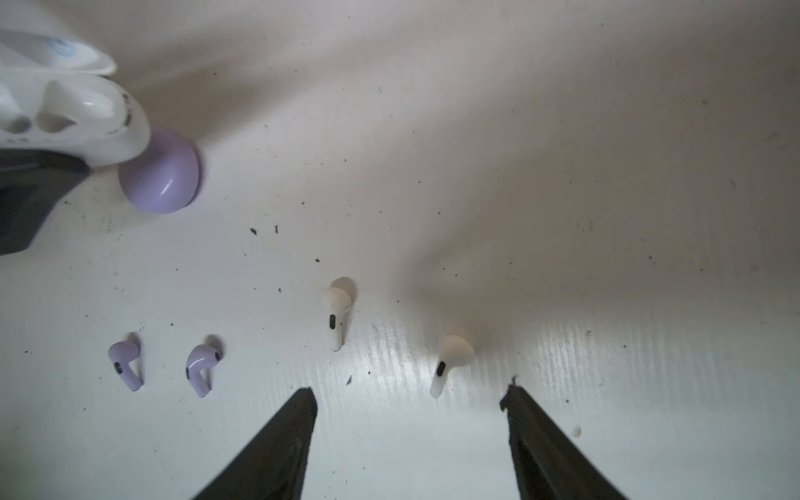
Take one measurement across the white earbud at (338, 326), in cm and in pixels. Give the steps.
Real span ≈ 3.2 cm
Endpoints: (338, 288), (338, 350)
Span in pixels = 350 - 288 = 62 px
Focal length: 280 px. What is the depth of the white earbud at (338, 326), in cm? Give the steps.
Depth = focal length × real span / span in pixels = 280 × 3.2 / 62 = 14.5 cm
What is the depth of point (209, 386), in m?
0.180
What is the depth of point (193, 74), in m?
0.176
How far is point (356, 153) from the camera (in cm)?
15.1
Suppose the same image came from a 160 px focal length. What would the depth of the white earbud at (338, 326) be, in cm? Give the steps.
Depth = focal length × real span / span in pixels = 160 × 3.2 / 62 = 8.3 cm
